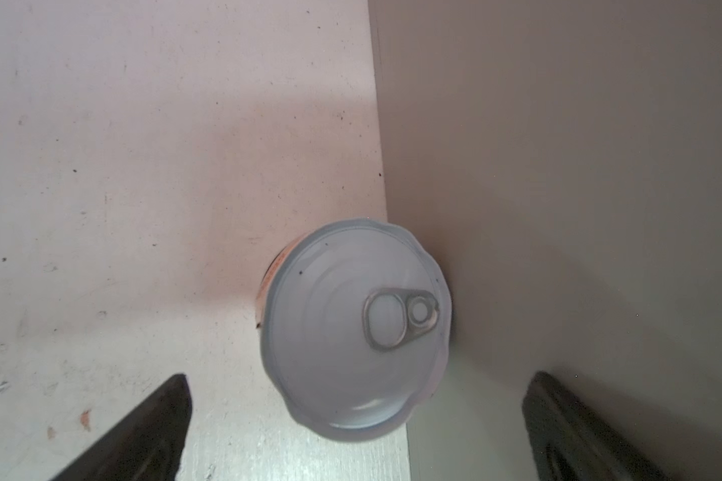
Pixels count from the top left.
What's the actual width across the pull-tab can? Measure in centimeters.
7.3cm
